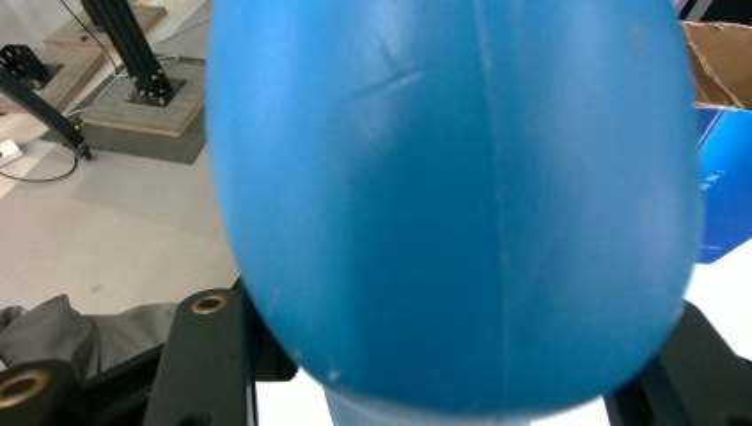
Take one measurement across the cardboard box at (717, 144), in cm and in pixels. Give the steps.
Real span ≈ 19.0 cm
Edge pixels: (717, 23), (717, 258)
Span in pixels = 258 - 23 = 235 px
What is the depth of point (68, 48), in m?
1.673
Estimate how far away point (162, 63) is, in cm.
161.2
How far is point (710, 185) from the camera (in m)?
0.272
